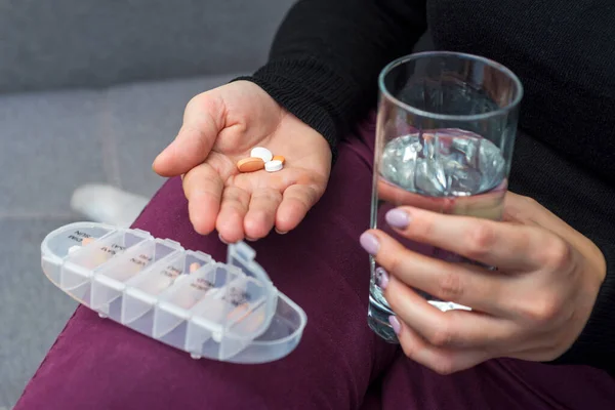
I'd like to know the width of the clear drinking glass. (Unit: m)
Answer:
About 0.067 m
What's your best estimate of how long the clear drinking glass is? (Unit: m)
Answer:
About 0.142 m
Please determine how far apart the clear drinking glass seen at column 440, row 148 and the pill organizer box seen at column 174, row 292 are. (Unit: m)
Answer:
About 0.149 m
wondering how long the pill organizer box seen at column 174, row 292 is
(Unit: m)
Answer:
About 0.138 m
